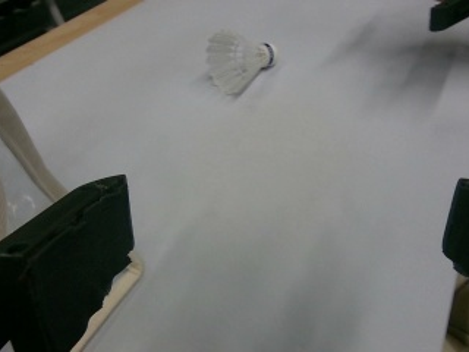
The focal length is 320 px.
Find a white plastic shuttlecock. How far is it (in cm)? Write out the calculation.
Location: (239, 56)
Opposite edges: (228, 93), (246, 40)
Size in the image = √((246 - 228)² + (93 - 40)²) = 56 px
Real size ≈ 5.7 cm
Depth = focal length × real size / size in the image = 320 × 5.7 / 56 = 32.6 cm
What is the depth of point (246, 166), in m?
0.280
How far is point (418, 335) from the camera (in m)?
0.195
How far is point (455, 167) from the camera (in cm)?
27.5
